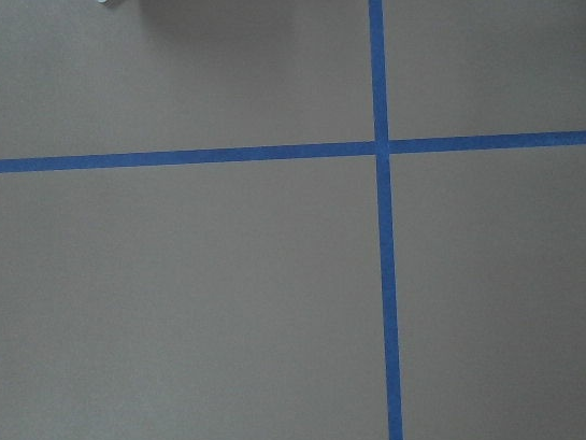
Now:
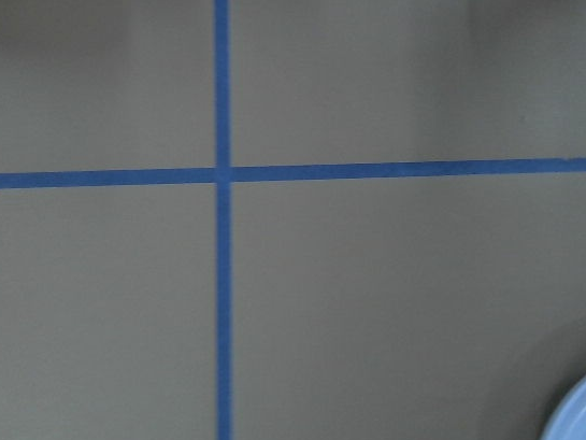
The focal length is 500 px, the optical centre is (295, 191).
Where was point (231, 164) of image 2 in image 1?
[389, 137]
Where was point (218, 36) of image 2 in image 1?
[374, 20]
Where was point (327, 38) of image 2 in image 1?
[475, 17]
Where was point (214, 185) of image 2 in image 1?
[374, 157]
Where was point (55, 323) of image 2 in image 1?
[237, 281]
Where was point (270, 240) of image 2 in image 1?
[426, 207]
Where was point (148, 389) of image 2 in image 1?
[320, 340]
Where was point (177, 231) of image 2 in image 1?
[342, 200]
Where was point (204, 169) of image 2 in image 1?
[365, 142]
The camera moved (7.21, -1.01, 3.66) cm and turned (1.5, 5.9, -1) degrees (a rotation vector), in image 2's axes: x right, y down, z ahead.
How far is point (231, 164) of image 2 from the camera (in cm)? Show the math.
Match in image 1: (389, 137)
Lens distortion: small
Corrected for the turn = (389, 137) rotated by (-1.5, -5.9, 1) degrees = (337, 152)
Shift in x = 337 − 231 = 106 px
Pixels from centre = 337 − 295 = 42 px
Depth = (focal length × move right − pixels from centre × move ahead) ÷ shift = (500 × 7.21 − 42 × 3.66) ÷ 106 = (3605 − 153.72) ÷ 106 = 3451.28 ÷ 106 = 32.6 cm
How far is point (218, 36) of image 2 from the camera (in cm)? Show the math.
Match in image 1: (374, 20)
Lens distortion: small
Corrected for the turn = (374, 20) rotated by (-1.5, -5.9, 1) degrees = (324, 37)
Shift in x = 324 − 218 = 106 px
Pixels from centre = 324 − 295 = 29 px
Depth = (focal length × move right − pixels from centre × move ahead) ÷ shift = (500 × 7.21 − 29 × 3.66) ÷ 106 = (3605 − 106.14) ÷ 106 = 3498.86 ÷ 106 = 33.0 cm
